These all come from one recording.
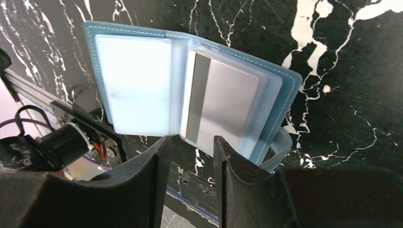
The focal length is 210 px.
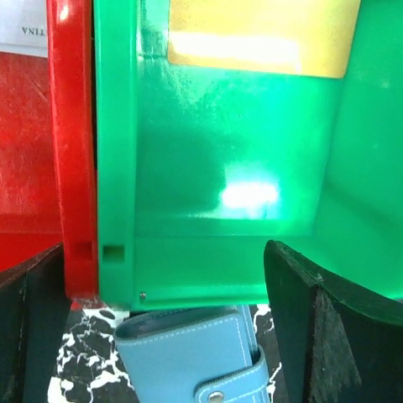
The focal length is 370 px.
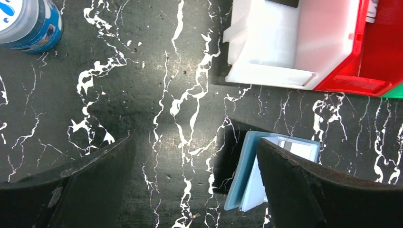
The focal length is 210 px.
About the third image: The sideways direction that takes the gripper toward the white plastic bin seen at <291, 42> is right.
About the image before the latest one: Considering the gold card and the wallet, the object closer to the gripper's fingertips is the wallet.
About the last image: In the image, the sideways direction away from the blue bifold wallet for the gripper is left.
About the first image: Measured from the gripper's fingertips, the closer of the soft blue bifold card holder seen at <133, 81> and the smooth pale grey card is the smooth pale grey card.
